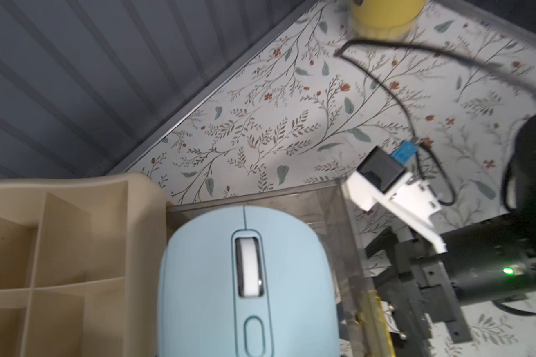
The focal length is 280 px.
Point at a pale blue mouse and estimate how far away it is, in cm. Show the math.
Pixel: (248, 310)
Endpoints: (157, 332), (337, 332)
Apparent size = 337 - 157 = 180 px
Physical size ≈ 5.2 cm
Depth = focal length · physical size / apparent size = 280 · 5.2 / 180 = 8.1 cm
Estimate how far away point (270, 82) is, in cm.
48.4
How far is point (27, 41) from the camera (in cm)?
32.9
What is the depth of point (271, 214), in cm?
8.7
